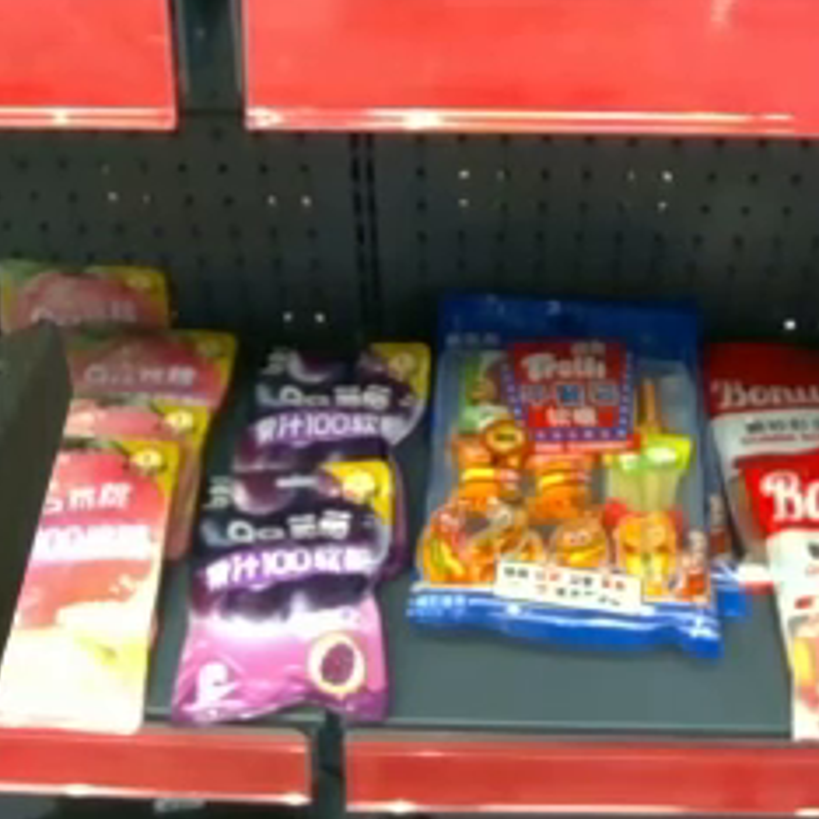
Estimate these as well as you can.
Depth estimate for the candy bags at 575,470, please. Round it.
0.64 m.
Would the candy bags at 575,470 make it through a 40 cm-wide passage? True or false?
True.
